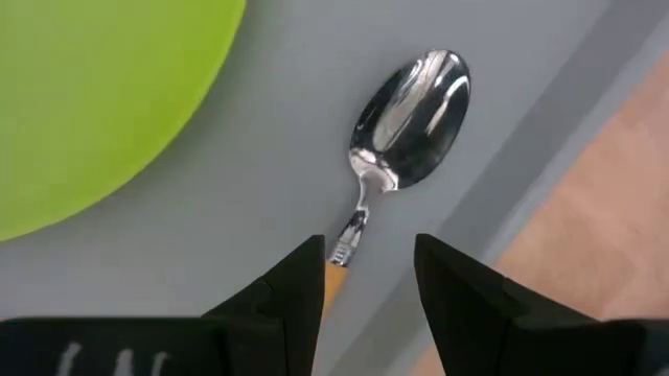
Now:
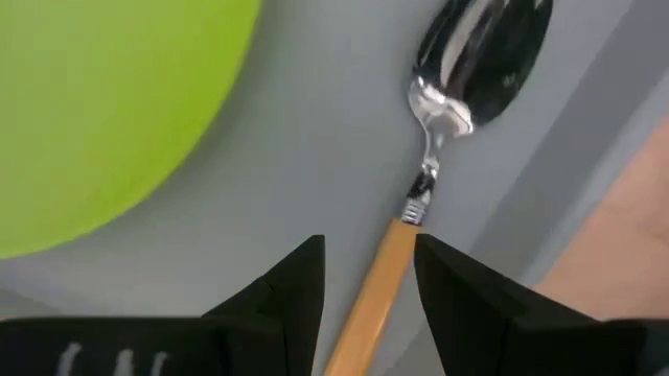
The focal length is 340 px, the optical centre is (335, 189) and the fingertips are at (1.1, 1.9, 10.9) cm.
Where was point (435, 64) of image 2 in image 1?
[372, 130]
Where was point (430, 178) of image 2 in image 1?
[361, 223]
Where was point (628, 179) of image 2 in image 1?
[522, 243]
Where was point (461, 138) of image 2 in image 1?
[389, 194]
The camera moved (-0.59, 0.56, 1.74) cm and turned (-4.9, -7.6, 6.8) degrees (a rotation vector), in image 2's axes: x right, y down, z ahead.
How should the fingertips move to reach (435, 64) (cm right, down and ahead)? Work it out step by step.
In image 1: (372, 130)
Lens distortion: small
Without the rotation = (372, 130) rotated by (4.9, 7.6, -6.8) degrees = (410, 91)
Parallax in y = 91 - 64 = 27 px
Pixels from centre = 91 - 189 = -98 px
Depth = (focal length × move down - pixels from centre × move ahead) / parallax = (340 × 0.56 - (-98) × 1.74) / 27 = (190.4 - (-170.52)) / 27 = 360.92 / 27 = 13.4 cm
Right of the camera = (x - centre x) × depth / focal length = (435 - 335) × 13.4 / 340 = 3.9 cm
Down from the camera = (y - centre y) × depth / focal length = (64 - 189) × 13.4 / 340 = -4.9 cm
From the fingertips = (right, down, depth) - fingertips = (3.9, -4.9, 13.4) - (1.1, 1.9, 10.9) = (2.8, -6.8, 2.5) cm
Between the fingers? no
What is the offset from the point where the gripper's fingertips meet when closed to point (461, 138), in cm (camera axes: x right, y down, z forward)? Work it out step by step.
In image 1: (389, 194)
Lens distortion: small
Without the rotation = (389, 194) rotated by (4.9, 7.6, -6.8) degrees = (435, 155)
Parallax in x = 435 - 461 = -26 px
Pixels from centre = 435 - 335 = 100 px
Depth = (focal length × move right - pixels from centre × move ahead) / parallax = (340 × (-0.59) - 100 × 1.74) / (-26) = (-200.6 - 174) / (-26) = -374.6 / (-26) = 14.4 cm
Right of the camera = (x - centre x) × depth / focal length = (461 - 335) × 14.4 / 340 = 5.3 cm
Down from the camera = (y - centre y) × depth / focal length = (138 - 189) × 14.4 / 340 = -2.2 cm
From the fingertips = (right, down, depth) - fingertips = (5.3, -2.2, 14.4) - (1.1, 1.9, 10.9) = (4.2, -4.1, 3.5) cm
Between the fingers? no
